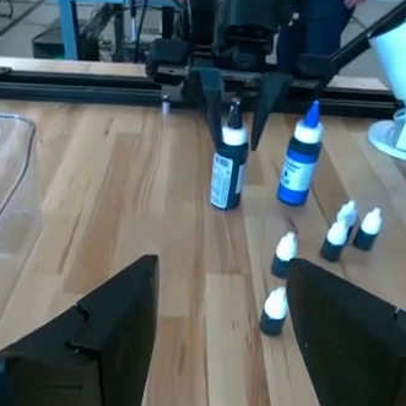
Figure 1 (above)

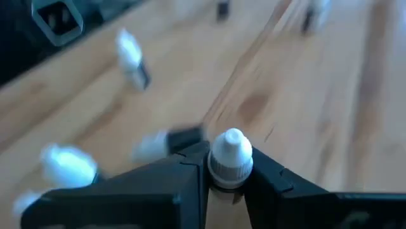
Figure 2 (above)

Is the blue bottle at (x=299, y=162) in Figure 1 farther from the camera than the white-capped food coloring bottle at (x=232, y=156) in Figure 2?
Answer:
Yes
